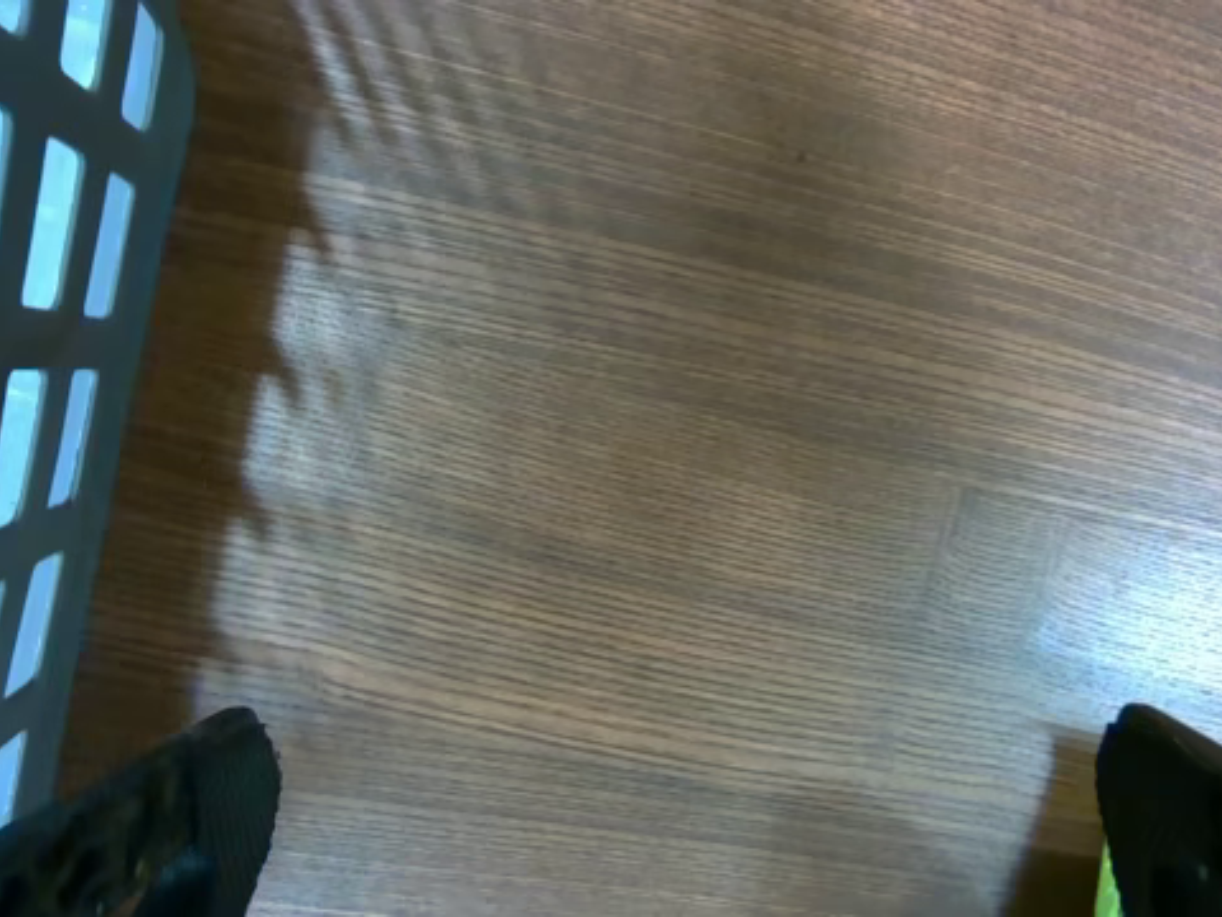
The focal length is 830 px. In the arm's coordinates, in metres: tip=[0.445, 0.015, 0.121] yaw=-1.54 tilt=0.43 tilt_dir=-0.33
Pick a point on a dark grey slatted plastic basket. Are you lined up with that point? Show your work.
Dark grey slatted plastic basket: at (31, 87)
Where the gripper would land: (611, 557)
Gap right in the image ≈ -0.099 m
Gap up in the image ≈ 0.091 m
Image right, in the arm's axes = (cos(yaw), sin(yaw)) = (cos(-1.54), sin(-1.54)) = (0.031, -1.000)
Image up, in the arm's axes = (-sin(yaw), cos(yaw)) = (1.000, 0.031)
Move = gap right · image right + gap up · image up = -0.099 · (0.031, -1.000) + 0.091 · (1.000, 0.031) = (0.088, 0.102) m
New position = tip + move = (0.445, 0.015) + (0.088, 0.102) = (0.533, 0.117) m
Length of the move = √(0.088² + 0.102²) = 0.135 m
Lined up (within 0.02 m)? 0.135 ≥ 0.02, so no
